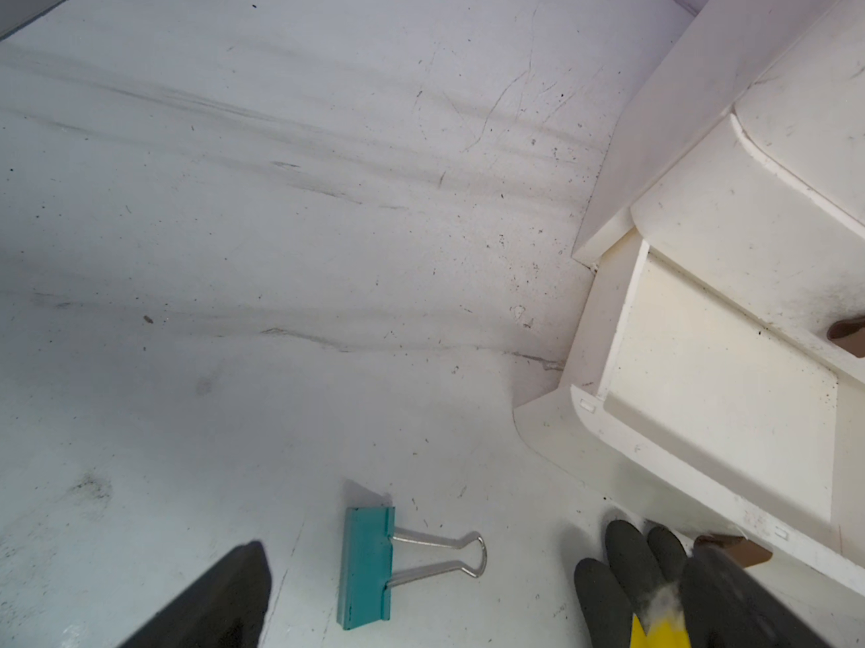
Q1. In the direction the fingers point, how far is the glove seen at (613, 602) ahead of the jaws (centimeters)? Number only.
A1. 8.5

Q2. Up or down, and how much, to bring the fingers in line with the glove seen at (613, 602) in the wrist camera picture (centimeters)?
A2. 14.4 down

Q3. Estimate how far the glove seen at (613, 602) sits to the left or right of the gripper tips. Measure in centimeters.
A3. 6.9 to the right

